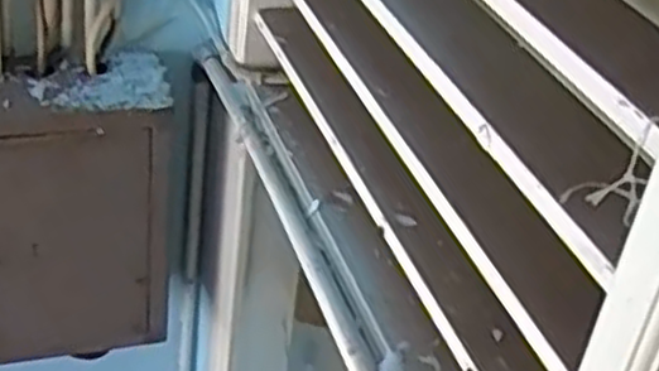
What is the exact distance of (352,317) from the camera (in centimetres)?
84.7

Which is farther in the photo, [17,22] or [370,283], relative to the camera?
[17,22]

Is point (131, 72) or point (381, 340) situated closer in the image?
point (381, 340)

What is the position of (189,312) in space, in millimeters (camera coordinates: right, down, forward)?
(-228, 207, 1535)

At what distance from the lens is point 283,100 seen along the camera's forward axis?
1.128 m

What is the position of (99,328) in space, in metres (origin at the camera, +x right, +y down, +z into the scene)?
(-0.322, 0.200, 1.311)

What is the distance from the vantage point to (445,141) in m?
0.746

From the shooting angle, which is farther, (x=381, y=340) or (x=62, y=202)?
(x=62, y=202)

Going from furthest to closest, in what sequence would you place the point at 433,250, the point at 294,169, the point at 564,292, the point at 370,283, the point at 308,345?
the point at 308,345 > the point at 294,169 > the point at 370,283 > the point at 433,250 > the point at 564,292

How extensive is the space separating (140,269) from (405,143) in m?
0.583

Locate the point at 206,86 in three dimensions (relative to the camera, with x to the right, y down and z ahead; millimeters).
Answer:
(-170, -137, 1291)

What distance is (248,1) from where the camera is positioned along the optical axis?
45.12 inches

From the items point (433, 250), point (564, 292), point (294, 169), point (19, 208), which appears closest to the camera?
point (564, 292)

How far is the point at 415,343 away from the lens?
80.5cm

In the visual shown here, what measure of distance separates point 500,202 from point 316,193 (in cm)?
34.1

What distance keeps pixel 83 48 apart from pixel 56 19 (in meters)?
0.049

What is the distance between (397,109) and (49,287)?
63.4 cm

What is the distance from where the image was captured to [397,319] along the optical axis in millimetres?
841

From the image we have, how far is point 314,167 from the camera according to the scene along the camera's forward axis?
1023mm

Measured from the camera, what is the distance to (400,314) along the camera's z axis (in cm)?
84.4

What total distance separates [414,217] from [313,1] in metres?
0.306

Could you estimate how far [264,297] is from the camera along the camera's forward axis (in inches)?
59.73

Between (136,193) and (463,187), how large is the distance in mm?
603
